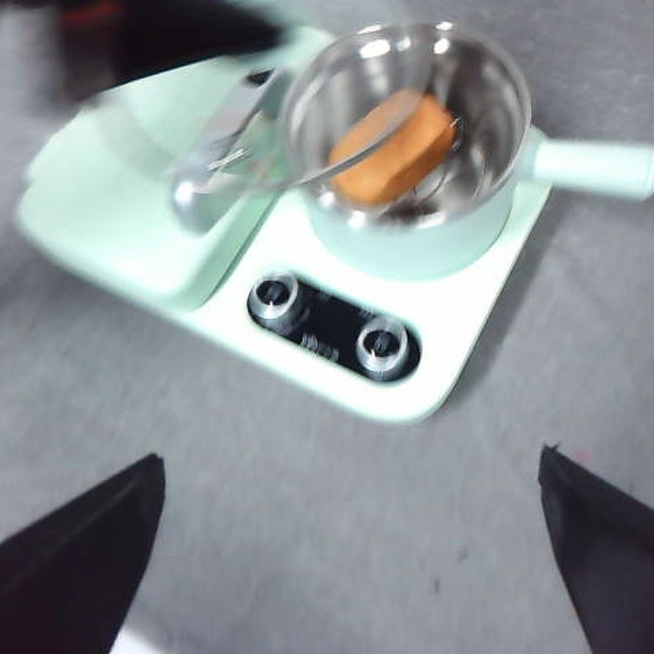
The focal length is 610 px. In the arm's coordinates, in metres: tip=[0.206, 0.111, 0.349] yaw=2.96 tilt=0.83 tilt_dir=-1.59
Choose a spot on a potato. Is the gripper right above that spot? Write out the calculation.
Potato: at (393, 147)
Going straight down, the gripper lands at: (433, 577)
Error right in the picture ≈ -0.006 m
Error up in the picture ≈ 0.236 m
Picture right, in the arm's axes = (cos(yaw), sin(yaw)) = (cos(2.96), sin(2.96)) = (-0.984, 0.181)
Picture up, in the arm's axes = (-sin(yaw), cos(yaw)) = (-0.181, -0.984)
Move = error right * picture right + error up * picture up = -0.006 * (-0.984, 0.181) + 0.236 * (-0.181, -0.984) = (-0.037, -0.233) m
Goal = tip + move = (0.206, 0.111) + (-0.037, -0.233) = (0.169, -0.122) m
Distance to move = sqrt((-0.037)^2 + (-0.233)^2) = 0.236 m
Lined up (within 0.02 m)? 0.236 >= 0.02, so no
